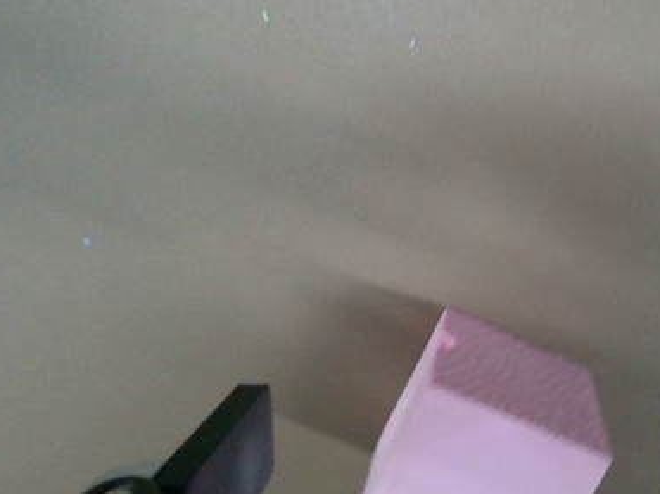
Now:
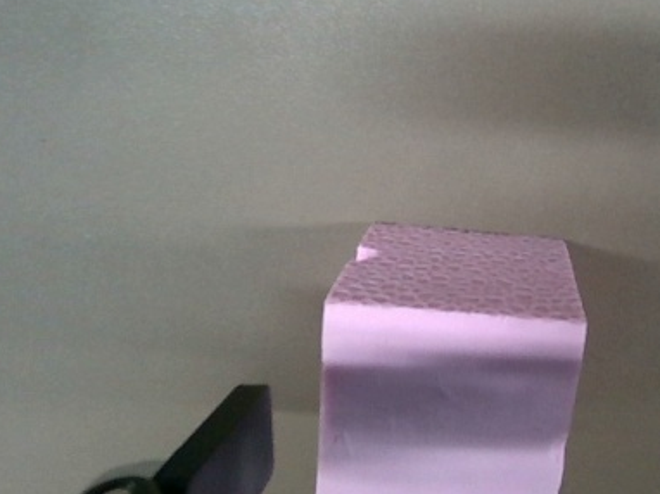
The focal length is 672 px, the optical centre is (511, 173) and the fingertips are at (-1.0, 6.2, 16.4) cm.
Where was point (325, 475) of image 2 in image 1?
out of view
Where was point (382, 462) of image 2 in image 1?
out of view
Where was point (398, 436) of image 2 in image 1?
out of view
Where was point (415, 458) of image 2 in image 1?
out of view
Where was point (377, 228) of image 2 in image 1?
[450, 315]
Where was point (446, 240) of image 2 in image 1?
[503, 343]
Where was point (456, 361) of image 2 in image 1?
[505, 458]
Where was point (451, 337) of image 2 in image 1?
[508, 440]
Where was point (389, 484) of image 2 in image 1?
out of view
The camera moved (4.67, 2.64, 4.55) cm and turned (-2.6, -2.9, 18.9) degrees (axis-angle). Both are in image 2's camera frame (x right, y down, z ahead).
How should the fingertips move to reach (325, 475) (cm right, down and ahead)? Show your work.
Match in image 1: out of view, so can't triangulate
Estimated depth ~ 16.1 cm
Right of the camera = (x - centre x) * depth / focal length = (325 - 511) * 16.1 / 672 = -4.5 cm
Down from the camera = (y - centre y) * depth / focal length = (475 - 173) * 16.1 / 672 = 7.2 cm
Offset = (right, down, depth) - fingertips = (-4.5, 7.2, 16.1) - (-1.0, 6.2, 16.4) = (-3.5, 1.0, -0.3) cm
Between the fingers? maybe
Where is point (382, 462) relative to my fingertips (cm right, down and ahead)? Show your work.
Match in image 1: out of view, so can't triangulate
Estimated depth ~ 16.0 cm
Right of the camera = (x - centre x) * depth / focal length = (382 - 511) * 16.0 / 672 = -3.1 cm
Down from the camera = (y - centre y) * depth / focal length = (462 - 173) * 16.0 / 672 = 6.9 cm
Offset = (right, down, depth) - fingertips = (-3.1, 6.9, 16.0) - (-1.0, 6.2, 16.4) = (-2.1, 0.7, -0.4) cm
Between the fingers? maybe
